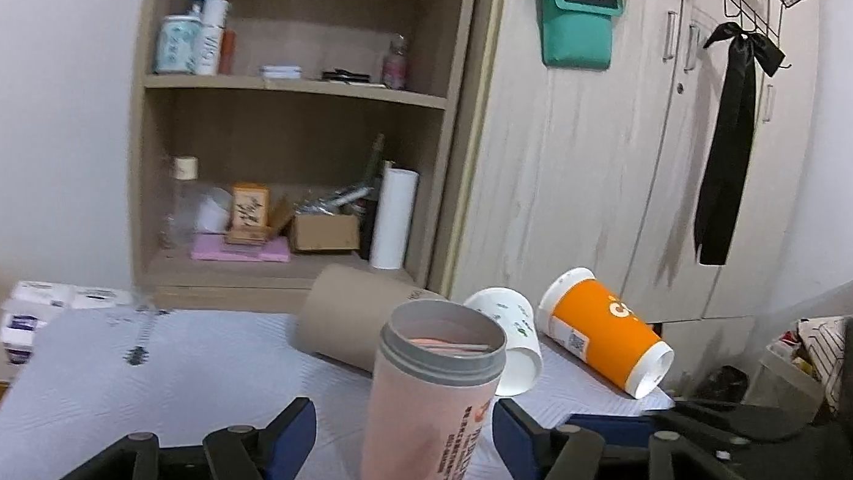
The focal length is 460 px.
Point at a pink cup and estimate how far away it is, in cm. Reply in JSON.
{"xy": [439, 362], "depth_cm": 19.1}
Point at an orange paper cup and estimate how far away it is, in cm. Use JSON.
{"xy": [578, 313], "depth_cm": 42.6}
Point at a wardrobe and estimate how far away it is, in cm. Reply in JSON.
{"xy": [589, 167], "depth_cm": 70.0}
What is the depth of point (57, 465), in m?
0.21
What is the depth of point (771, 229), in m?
0.96
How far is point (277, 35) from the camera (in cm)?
77.1
